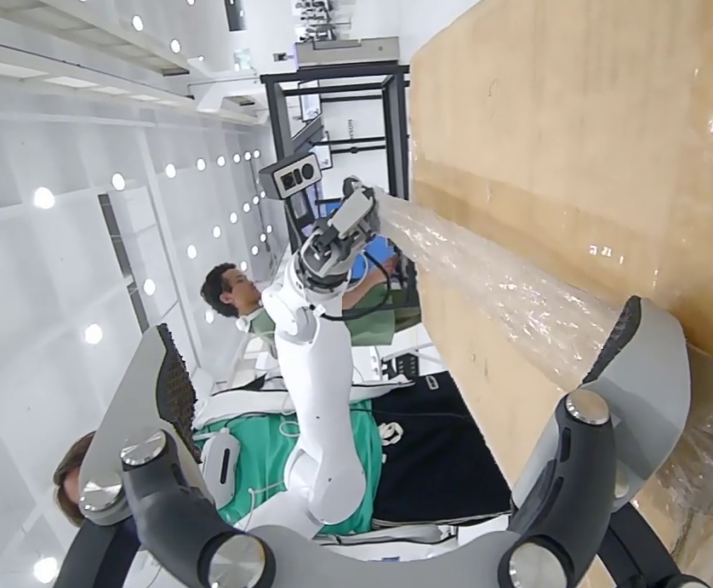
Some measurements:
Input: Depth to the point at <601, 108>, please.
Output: approx. 0.110 metres
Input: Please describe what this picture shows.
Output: A wrist-mounted camera view, turned sideways, shows a gripper in the foreground and a white robotic arm holding clear plastic material over a brown surface, with two people in a bright room behind.
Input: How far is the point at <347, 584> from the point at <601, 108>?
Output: approx. 0.131 metres
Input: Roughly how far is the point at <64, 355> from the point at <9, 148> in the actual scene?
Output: approx. 1.911 metres
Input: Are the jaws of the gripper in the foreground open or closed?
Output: Open.
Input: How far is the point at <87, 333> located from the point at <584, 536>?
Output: approx. 4.967 metres
